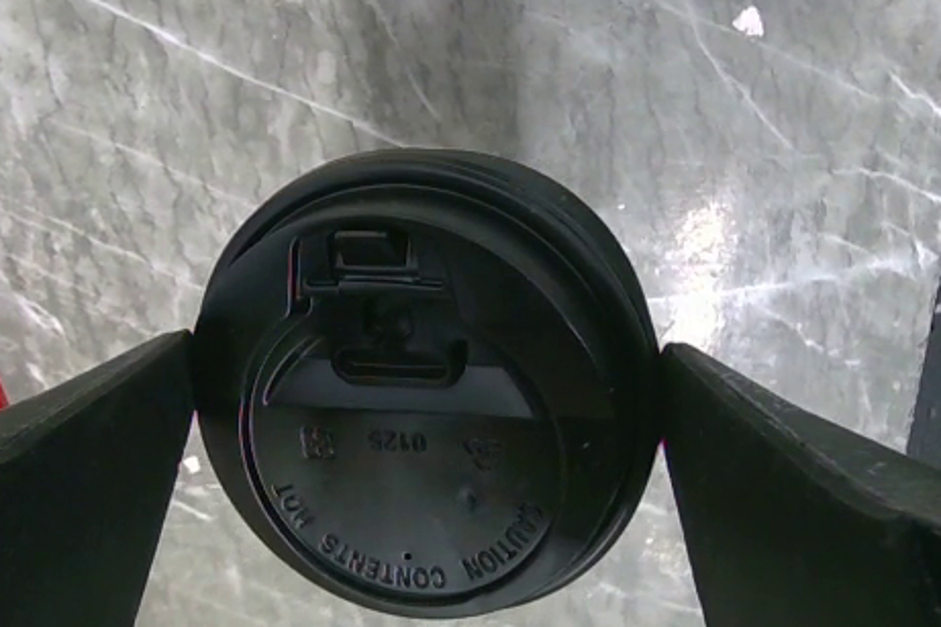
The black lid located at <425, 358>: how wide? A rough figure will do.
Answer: approx. 0.08 m
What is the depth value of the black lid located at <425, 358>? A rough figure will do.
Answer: approx. 0.13 m
